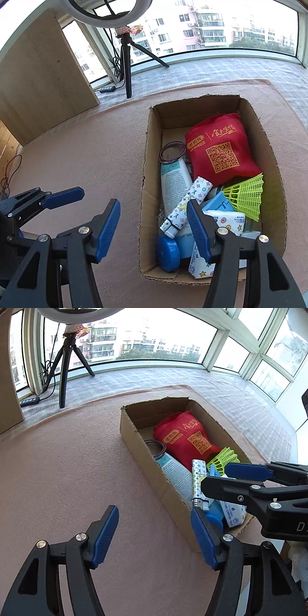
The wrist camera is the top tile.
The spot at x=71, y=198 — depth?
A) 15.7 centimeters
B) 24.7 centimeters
A
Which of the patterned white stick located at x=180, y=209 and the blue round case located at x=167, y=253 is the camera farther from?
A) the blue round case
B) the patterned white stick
B
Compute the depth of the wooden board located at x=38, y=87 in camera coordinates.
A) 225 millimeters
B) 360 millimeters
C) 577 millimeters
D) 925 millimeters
B
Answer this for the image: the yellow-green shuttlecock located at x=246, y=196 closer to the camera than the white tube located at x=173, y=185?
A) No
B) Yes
B
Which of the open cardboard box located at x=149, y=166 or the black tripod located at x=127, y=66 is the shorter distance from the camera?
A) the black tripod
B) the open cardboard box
B
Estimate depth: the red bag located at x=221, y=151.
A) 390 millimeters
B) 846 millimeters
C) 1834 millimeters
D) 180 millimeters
D
